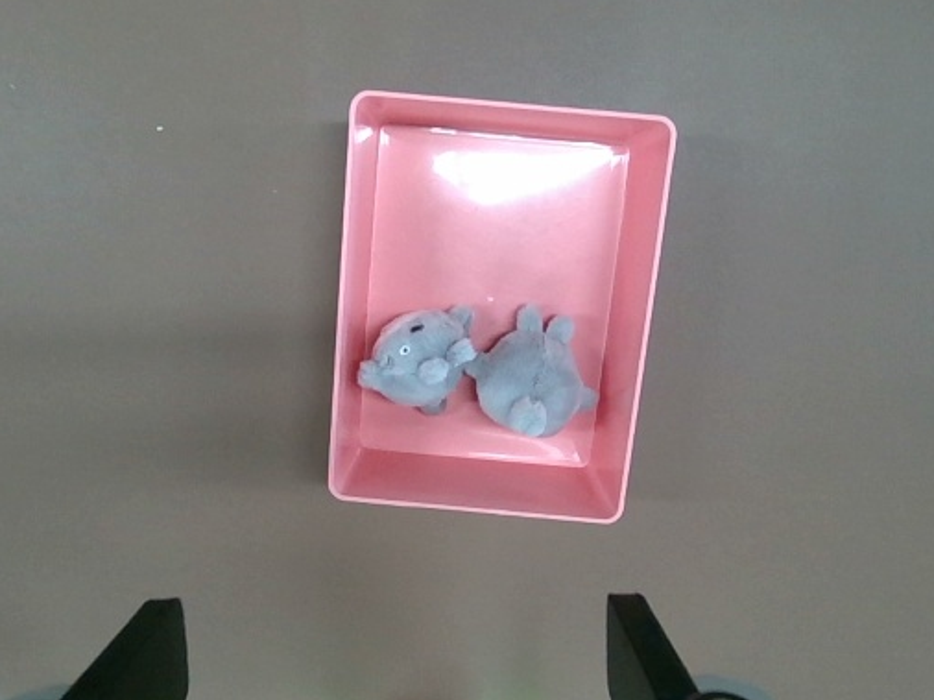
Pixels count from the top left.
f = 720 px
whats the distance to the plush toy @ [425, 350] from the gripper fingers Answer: 42.7 cm away.
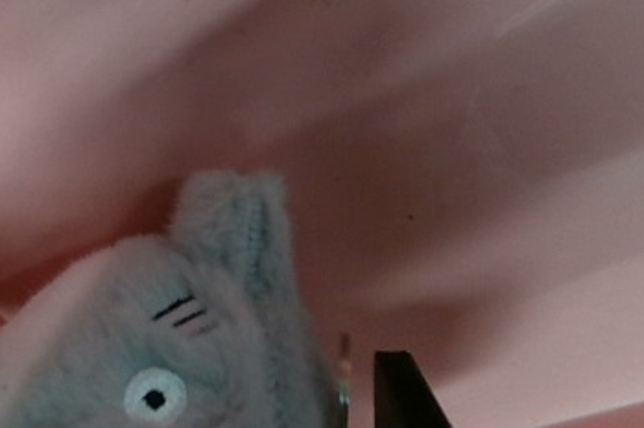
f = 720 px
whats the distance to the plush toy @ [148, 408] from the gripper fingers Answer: 4.2 cm away.
